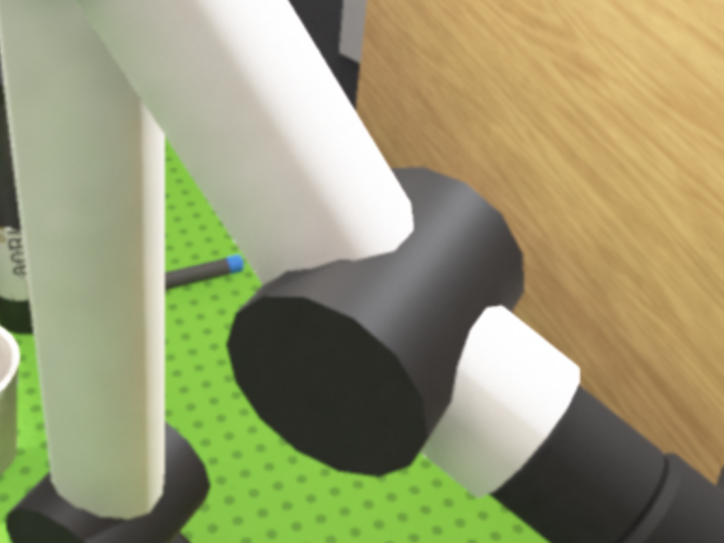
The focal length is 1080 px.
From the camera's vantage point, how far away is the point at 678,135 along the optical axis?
2.618 ft

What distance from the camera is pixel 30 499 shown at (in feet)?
1.943

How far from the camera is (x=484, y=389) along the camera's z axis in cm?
37.9

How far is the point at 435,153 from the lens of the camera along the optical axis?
1172 mm

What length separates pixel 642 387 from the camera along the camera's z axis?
0.907 meters

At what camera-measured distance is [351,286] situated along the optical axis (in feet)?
1.187

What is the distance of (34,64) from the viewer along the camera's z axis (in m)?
0.392
